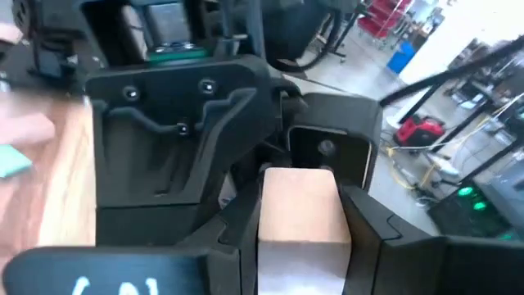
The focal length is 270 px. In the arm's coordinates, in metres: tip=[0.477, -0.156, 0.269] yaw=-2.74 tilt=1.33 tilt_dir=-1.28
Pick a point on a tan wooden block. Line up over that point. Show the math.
Tan wooden block: pixel (299, 207)
Where the gripper would land: (291, 194)
Gap right in the picture ≈ -0.003 m
Gap up in the picture ≈ -0.014 m
Picture right, in the arm's axes = (cos(yaw), sin(yaw)) = (cos(-2.74), sin(-2.74)) = (-0.920, -0.391)
Picture up, in the arm's axes = (-sin(yaw), cos(yaw)) = (0.391, -0.920)
Move = gap right · picture right + gap up · picture up = -0.003 · (-0.920, -0.391) + (-0.014) · (0.391, -0.920) = (-0.003, 0.014) m
Goal = tip + move = (0.477, -0.156) + (-0.003, 0.014) = (0.474, -0.142) m
Distance to move = √((-0.003)² + 0.014²) = 0.014 m
Lined up before the move (within 0.02 m)? 0.014 < 0.02, so yes
